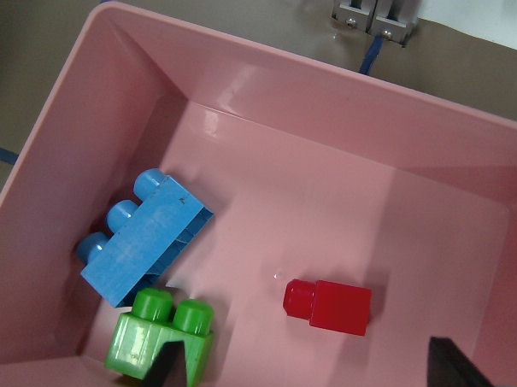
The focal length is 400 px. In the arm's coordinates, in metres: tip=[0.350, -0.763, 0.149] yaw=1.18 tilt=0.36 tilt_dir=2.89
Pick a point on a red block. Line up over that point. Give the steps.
Red block: at (335, 307)
Going straight down, the gripper lands at: (303, 332)
Gap right in the picture ≈ 0.021 m
Gap up in the picture ≈ 0.017 m
Picture right, in the arm's axes = (cos(yaw), sin(yaw)) = (cos(1.18), sin(1.18)) = (0.381, 0.925)
Picture up, in the arm's axes = (-sin(yaw), cos(yaw)) = (-0.925, 0.381)
Move = gap right * picture right + gap up * picture up = 0.021 * (0.381, 0.925) + 0.017 * (-0.925, 0.381) = (-0.008, 0.026) m
New position = tip + move = (0.350, -0.763) + (-0.008, 0.026) = (0.342, -0.737) m
Distance to move = sqrt((-0.008)^2 + 0.026^2) = 0.027 m
Lined up already (within 0.02 m)? 0.027 >= 0.02, so no
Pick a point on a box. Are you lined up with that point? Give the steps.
Box: at (335, 174)
Going straight down, the gripper lands at: (303, 332)
Gap right in the picture ≈ 0.029 m
Gap up in the picture ≈ 0.120 m
Picture right, in the arm's axes = (cos(yaw), sin(yaw)) = (cos(1.18), sin(1.18)) = (0.381, 0.925)
Picture up, in the arm's axes = (-sin(yaw), cos(yaw)) = (-0.925, 0.381)
Move = gap right * picture right + gap up * picture up = 0.029 * (0.381, 0.925) + 0.120 * (-0.925, 0.381) = (-0.100, 0.073) m
New position = tip + move = (0.350, -0.763) + (-0.100, 0.073) = (0.250, -0.690) m
Distance to move = sqrt((-0.100)^2 + 0.073^2) = 0.124 m
Lined up (within 0.02 m)? 0.124 >= 0.02, so no
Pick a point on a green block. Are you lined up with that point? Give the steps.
Green block: at (143, 329)
Going straight down, the gripper lands at: (303, 332)
Gap right in the picture ≈ -0.111 m
Gap up in the picture ≈ 0.005 m
Picture right, in the arm's axes = (cos(yaw), sin(yaw)) = (cos(1.18), sin(1.18)) = (0.381, 0.925)
Picture up, in the arm's axes = (-sin(yaw), cos(yaw)) = (-0.925, 0.381)
Move = gap right * picture right + gap up * picture up = -0.111 * (0.381, 0.925) + 0.005 * (-0.925, 0.381) = (-0.047, -0.101) m
New position = tip + move = (0.350, -0.763) + (-0.047, -0.101) = (0.303, -0.864) m
Distance to move = sqrt((-0.047)^2 + (-0.101)^2) = 0.111 m
Lined up (within 0.02 m)? 0.111 >= 0.02, so no
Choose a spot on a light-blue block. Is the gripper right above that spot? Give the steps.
Light-blue block: at (155, 231)
Going straight down, the gripper lands at: (303, 332)
Gap right in the picture ≈ -0.105 m
Gap up in the picture ≈ 0.073 m
Picture right, in the arm's axes = (cos(yaw), sin(yaw)) = (cos(1.18), sin(1.18)) = (0.381, 0.925)
Picture up, in the arm's axes = (-sin(yaw), cos(yaw)) = (-0.925, 0.381)
Move = gap right * picture right + gap up * picture up = -0.105 * (0.381, 0.925) + 0.073 * (-0.925, 0.381) = (-0.108, -0.069) m
New position = tip + move = (0.350, -0.763) + (-0.108, -0.069) = (0.242, -0.832) m
Distance to move = sqrt((-0.108)^2 + (-0.069)^2) = 0.128 m
Lined up (within 0.02 m)? 0.128 >= 0.02, so no
